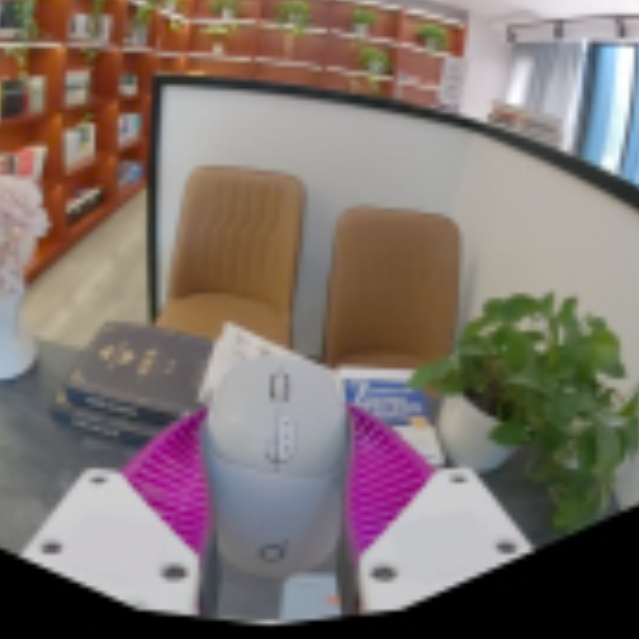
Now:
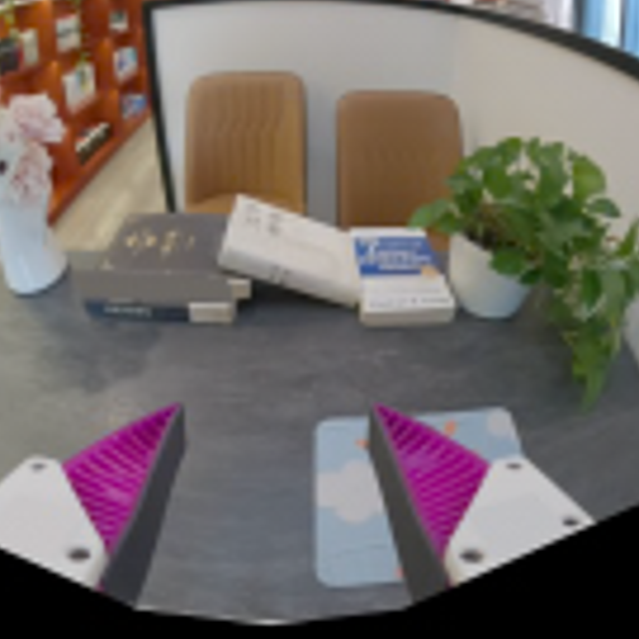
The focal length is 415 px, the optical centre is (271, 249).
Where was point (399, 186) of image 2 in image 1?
[391, 309]
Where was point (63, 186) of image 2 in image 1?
[48, 246]
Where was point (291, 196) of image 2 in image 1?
[277, 304]
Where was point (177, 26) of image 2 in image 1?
[185, 107]
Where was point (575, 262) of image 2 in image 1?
[574, 425]
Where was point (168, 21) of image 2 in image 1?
[176, 100]
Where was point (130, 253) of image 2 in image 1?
[104, 366]
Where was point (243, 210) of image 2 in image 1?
[231, 340]
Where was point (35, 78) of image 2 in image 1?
[37, 127]
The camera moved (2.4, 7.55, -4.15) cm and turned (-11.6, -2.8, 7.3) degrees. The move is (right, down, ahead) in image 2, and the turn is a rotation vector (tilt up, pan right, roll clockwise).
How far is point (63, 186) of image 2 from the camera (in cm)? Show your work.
In image 1: (48, 246)
Lens distortion: too large to triangulate
Estimated depth ≈ 250.5 cm
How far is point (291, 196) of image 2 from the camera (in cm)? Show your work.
In image 1: (277, 304)
Lens distortion: small
With the camera's turn undone = (277, 304) rotated by (11.6, 2.8, -7.3) degrees = (299, 217)
Parallax in y = 217 − 196 = 21 px
Pixels from centre = 217 − 249 = -32 px
Depth = (focal length × move down − pixels from centre × move ahead) ÷ parallax = (415 × 7.55 − (-32) × (-4.15)) ÷ 21 = (3133.25 − 132.8) ÷ 21 = 3000.45 ÷ 21 = 142.9 cm
